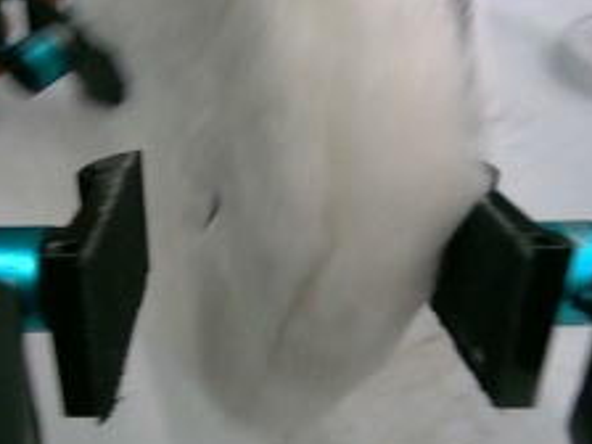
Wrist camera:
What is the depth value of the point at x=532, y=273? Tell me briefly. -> 0.082 m, roughly.
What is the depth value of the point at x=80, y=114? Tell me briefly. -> 0.284 m, roughly.
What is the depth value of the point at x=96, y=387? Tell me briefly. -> 0.078 m, roughly.
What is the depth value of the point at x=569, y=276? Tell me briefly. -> 0.084 m, roughly.
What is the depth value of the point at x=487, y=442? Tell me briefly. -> 0.164 m, roughly.
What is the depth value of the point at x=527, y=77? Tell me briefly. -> 0.282 m, roughly.
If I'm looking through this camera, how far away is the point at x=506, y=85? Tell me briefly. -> Close to 0.279 m.
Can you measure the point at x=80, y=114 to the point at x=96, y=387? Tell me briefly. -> Estimated: 0.235 m.
